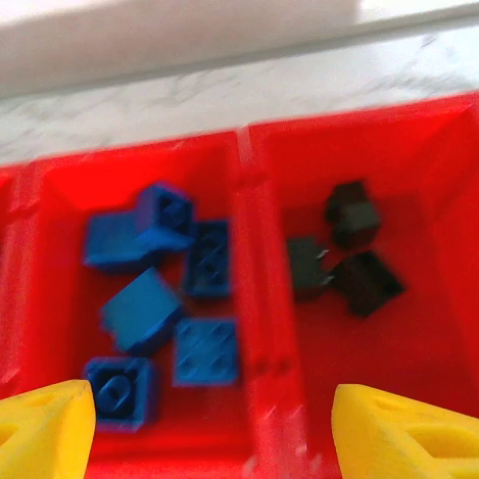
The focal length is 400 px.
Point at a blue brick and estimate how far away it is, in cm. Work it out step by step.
Position in the image: (124, 382)
Endpoints: (121, 357), (121, 430)
Size in the image = 430 - 357 = 73 px
True size: about 3.5 cm
Distance = focal length * true size / size in the image = 400 * 3.5 / 73 = 19.2 cm
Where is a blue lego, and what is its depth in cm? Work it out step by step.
Position in the image: (205, 341)
Endpoints: (206, 319), (206, 384)
Size in the image = 384 - 319 = 65 px
True size: about 3.3 cm
Distance = focal length * true size / size in the image = 400 * 3.3 / 65 = 20.3 cm
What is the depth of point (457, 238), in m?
0.223
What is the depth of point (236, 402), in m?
0.231
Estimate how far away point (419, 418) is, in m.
0.072
